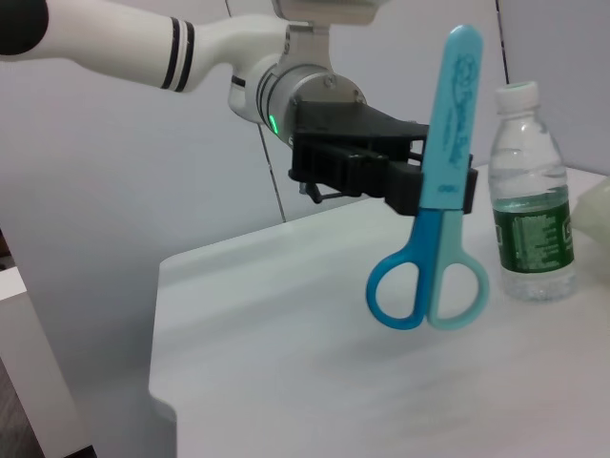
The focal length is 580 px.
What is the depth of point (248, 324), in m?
0.579
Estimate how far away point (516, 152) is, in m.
0.461
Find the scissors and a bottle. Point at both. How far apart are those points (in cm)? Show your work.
Scissors: at (439, 181), depth ~ 30.9 cm
Bottle: at (529, 210), depth ~ 46.3 cm
Difference across the image ~ 10.6 cm
Depth difference = 46.3 - 30.9 = 15.4 cm
Distance = sqrt(difference across the image**2 + depth difference**2) = sqrt(10.6**2 + 15.4**2) = 18.7 cm
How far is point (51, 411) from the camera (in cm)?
127.3
